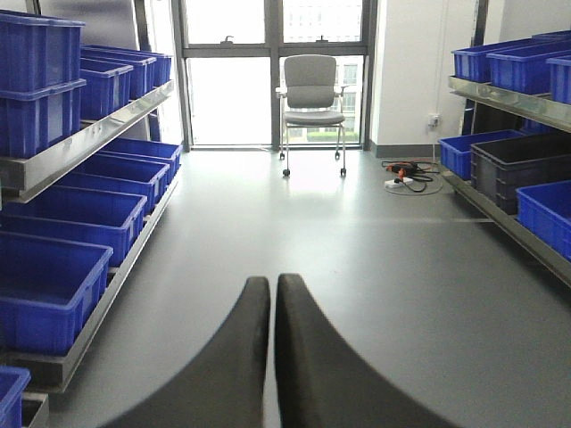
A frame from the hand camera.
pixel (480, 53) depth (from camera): 230 cm.
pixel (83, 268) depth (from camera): 146 cm.
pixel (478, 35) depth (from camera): 269 cm.
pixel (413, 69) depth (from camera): 362 cm.
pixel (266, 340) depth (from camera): 9 cm.
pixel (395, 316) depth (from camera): 169 cm.
